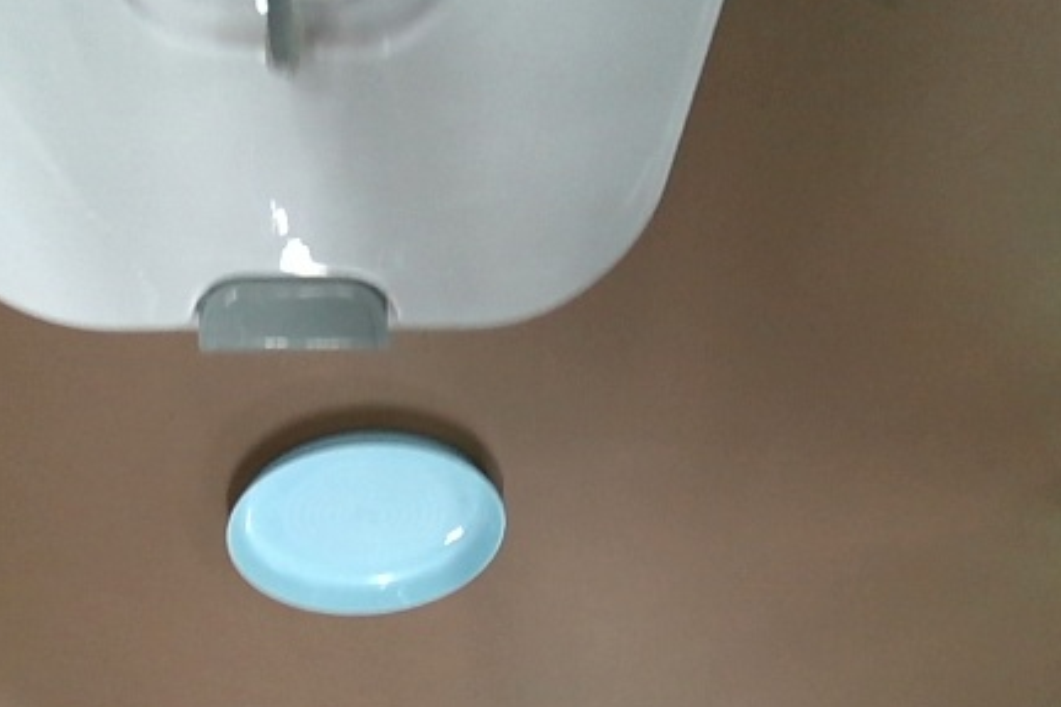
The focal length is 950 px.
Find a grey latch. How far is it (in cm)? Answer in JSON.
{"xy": [295, 312], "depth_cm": 31.6}
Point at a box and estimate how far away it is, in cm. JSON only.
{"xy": [1, 126], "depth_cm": 26.3}
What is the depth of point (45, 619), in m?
0.697
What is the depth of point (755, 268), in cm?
51.9
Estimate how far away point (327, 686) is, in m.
0.808
